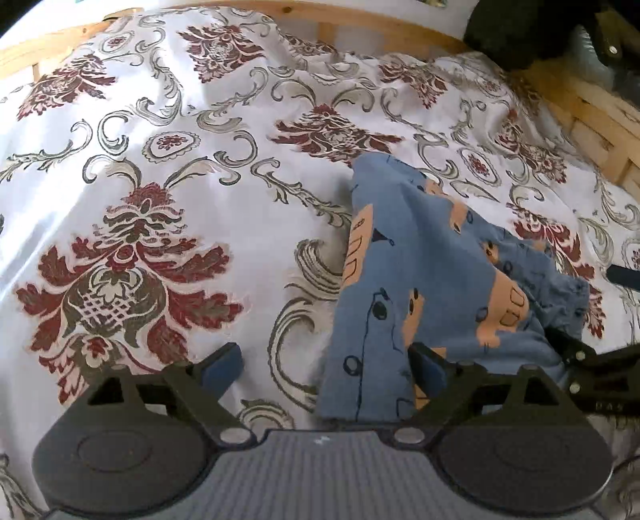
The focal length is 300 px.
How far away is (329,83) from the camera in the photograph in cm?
38.6

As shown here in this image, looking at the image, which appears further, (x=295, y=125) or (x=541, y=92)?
(x=541, y=92)

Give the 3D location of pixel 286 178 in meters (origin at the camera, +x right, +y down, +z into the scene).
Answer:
(-0.033, -0.090, 0.260)

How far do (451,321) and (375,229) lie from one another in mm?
71

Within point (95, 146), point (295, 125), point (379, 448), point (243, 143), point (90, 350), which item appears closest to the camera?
point (379, 448)

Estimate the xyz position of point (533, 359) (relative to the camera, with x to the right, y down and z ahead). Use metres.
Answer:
(0.142, 0.055, 0.156)

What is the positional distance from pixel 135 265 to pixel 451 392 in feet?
0.62

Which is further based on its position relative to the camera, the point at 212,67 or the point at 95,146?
the point at 212,67

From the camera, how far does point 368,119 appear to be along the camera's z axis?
1.366ft

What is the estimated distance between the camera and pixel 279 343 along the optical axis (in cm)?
15.3

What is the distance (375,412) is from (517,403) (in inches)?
2.46

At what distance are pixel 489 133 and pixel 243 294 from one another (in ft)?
1.63

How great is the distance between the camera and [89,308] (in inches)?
5.25

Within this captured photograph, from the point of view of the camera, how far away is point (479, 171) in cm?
34.6

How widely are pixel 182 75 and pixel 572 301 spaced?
53.5cm

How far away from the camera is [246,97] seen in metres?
0.37

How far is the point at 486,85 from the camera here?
437mm

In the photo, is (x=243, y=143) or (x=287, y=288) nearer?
(x=287, y=288)

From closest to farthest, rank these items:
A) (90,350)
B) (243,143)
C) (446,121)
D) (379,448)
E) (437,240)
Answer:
(379,448) → (90,350) → (437,240) → (243,143) → (446,121)

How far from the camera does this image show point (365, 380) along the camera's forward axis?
11.8 centimetres

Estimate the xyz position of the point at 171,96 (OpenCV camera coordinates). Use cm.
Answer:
(-19.9, -23.8, 30.0)

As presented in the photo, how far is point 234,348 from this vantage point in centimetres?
12.9

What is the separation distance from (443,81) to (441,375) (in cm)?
58.5
